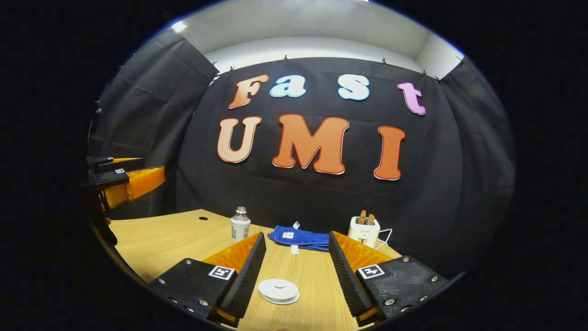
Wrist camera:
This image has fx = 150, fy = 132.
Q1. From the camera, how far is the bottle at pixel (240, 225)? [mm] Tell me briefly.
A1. Close to 357 millimeters.

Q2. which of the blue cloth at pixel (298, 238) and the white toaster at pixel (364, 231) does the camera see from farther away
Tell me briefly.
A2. The blue cloth.

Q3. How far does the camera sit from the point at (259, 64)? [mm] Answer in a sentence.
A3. That's 921 millimeters.

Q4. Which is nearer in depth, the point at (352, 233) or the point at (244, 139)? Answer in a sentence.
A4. It looks like the point at (352, 233) is nearer.

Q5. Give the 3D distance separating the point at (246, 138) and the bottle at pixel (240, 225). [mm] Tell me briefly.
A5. About 542 millimeters apart.

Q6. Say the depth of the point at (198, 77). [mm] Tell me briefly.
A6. 842 millimeters, roughly.

